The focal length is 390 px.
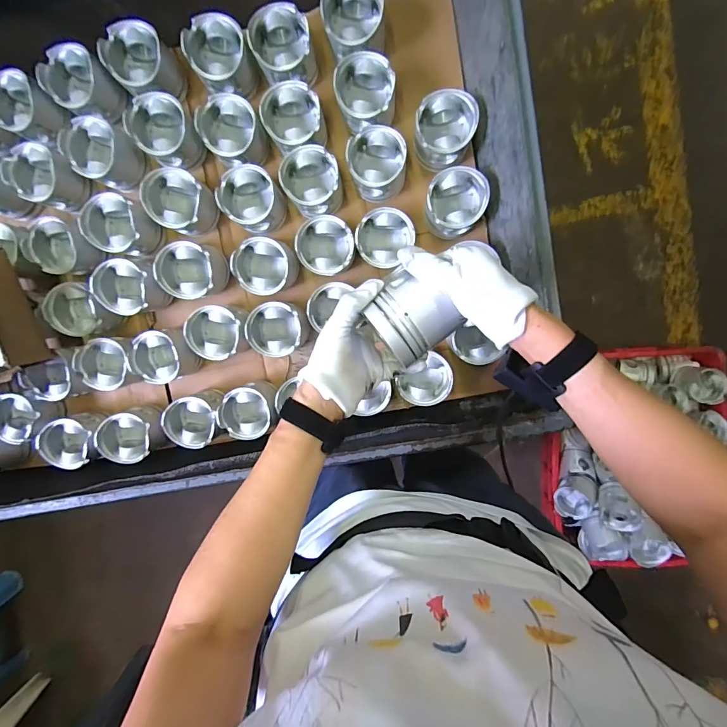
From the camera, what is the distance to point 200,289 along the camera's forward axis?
657mm

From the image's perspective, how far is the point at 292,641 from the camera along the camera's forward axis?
0.295m

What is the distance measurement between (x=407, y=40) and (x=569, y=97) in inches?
27.12

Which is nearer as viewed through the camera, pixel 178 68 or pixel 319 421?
pixel 319 421

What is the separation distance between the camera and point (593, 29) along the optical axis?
1083 millimetres

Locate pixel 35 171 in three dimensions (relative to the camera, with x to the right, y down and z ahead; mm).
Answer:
(-553, -323, 658)

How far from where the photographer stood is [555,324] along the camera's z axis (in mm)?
335

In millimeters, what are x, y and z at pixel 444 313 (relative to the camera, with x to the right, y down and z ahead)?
(82, -50, 392)

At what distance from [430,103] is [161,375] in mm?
627

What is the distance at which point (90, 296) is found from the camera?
64.5cm

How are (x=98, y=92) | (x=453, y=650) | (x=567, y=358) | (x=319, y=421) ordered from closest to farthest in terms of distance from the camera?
(x=453, y=650)
(x=567, y=358)
(x=319, y=421)
(x=98, y=92)

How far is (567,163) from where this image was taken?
3.689 ft

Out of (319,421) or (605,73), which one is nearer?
(319,421)

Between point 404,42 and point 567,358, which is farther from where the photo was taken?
point 404,42

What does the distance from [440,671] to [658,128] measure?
1456mm

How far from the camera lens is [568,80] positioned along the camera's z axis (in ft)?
3.585

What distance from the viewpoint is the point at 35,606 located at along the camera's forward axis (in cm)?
137.4

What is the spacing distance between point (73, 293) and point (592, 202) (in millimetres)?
1305

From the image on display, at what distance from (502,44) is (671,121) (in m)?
0.928

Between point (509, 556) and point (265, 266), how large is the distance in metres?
0.571

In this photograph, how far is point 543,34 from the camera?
42.99 inches

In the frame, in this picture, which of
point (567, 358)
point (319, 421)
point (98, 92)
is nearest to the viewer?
point (567, 358)

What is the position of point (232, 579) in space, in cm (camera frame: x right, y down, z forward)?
(-10.6, 17.5, 31.6)
